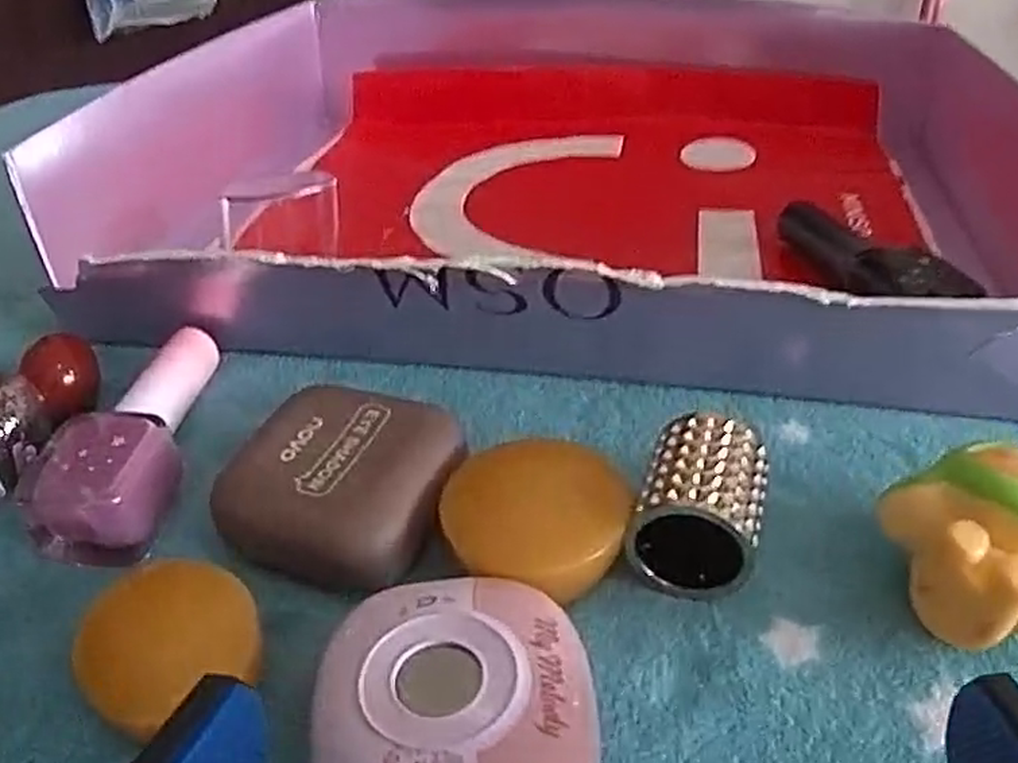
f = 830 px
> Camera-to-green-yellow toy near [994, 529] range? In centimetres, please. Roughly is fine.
The range from the camera to the green-yellow toy near [994, 529] is 13 cm.
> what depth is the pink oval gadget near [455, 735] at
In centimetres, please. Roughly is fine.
The pink oval gadget near [455, 735] appears at a camera distance of 11 cm.
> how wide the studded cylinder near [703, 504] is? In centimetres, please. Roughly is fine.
From the image, the width of the studded cylinder near [703, 504] is estimated at 2 cm.
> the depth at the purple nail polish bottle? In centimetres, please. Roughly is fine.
Judging by eye, the purple nail polish bottle is 16 cm from the camera.
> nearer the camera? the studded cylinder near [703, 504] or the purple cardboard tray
From the camera's viewpoint, the closer of the studded cylinder near [703, 504] and the purple cardboard tray is the studded cylinder.
